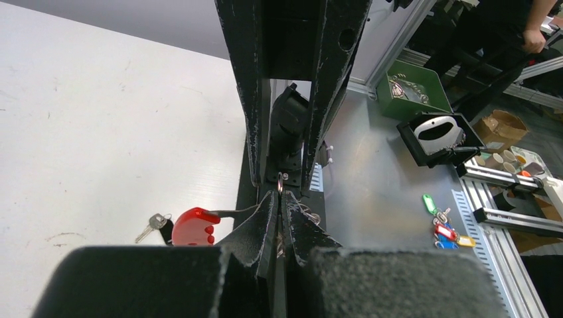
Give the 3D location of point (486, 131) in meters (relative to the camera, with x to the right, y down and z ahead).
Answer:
(1.576, -0.238, 2.233)

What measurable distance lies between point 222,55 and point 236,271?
2.691ft

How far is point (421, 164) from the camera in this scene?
0.692m

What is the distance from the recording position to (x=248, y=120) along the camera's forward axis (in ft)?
0.487

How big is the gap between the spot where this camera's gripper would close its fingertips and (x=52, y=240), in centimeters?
40.9

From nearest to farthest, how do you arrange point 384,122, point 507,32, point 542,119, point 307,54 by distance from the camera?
point 307,54, point 384,122, point 507,32, point 542,119

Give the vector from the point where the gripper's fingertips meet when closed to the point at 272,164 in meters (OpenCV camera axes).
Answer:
(-0.024, -0.013, 0.422)

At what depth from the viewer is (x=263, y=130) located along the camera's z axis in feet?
0.513

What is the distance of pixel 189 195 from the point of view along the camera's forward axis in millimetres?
488

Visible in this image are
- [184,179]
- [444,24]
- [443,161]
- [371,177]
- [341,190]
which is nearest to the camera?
[184,179]

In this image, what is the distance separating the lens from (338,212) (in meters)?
0.558

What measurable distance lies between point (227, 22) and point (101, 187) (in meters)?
0.429

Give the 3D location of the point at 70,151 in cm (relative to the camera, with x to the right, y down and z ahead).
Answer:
(-35.6, -1.7, 47.1)

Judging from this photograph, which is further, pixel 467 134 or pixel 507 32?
pixel 507 32

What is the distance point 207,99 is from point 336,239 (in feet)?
1.301

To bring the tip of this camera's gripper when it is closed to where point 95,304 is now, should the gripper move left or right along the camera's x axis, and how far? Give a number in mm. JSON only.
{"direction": "left", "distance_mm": 18}

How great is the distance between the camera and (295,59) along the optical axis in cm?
15.8

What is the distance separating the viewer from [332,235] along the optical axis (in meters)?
0.526

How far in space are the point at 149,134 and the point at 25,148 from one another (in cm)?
18.3

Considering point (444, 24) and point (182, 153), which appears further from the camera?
point (444, 24)

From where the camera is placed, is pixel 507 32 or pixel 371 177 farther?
pixel 507 32

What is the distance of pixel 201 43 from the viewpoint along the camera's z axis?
2.478 ft

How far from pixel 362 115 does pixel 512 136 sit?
2178mm

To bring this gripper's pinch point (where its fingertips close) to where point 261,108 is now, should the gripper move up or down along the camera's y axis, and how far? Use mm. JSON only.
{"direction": "up", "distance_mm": 46}

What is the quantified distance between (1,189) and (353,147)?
63.2cm

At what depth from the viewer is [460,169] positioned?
28.61 inches

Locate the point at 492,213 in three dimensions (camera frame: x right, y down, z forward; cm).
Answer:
(47.6, 11.9, 65.5)
